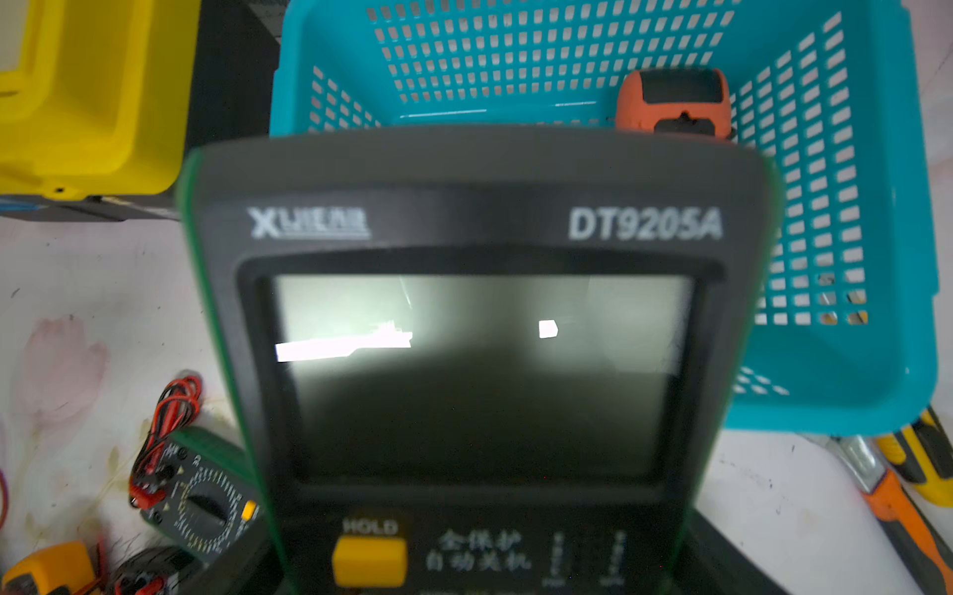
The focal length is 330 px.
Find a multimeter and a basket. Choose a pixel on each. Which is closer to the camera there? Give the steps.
Multimeter: at (603, 238), depth ≈ 4.8 cm
Basket: at (444, 60), depth ≈ 26.1 cm
Depths: 4.8 < 26.1
Answer: multimeter
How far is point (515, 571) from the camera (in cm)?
6.4
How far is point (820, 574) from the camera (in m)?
0.241
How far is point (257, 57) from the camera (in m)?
0.249
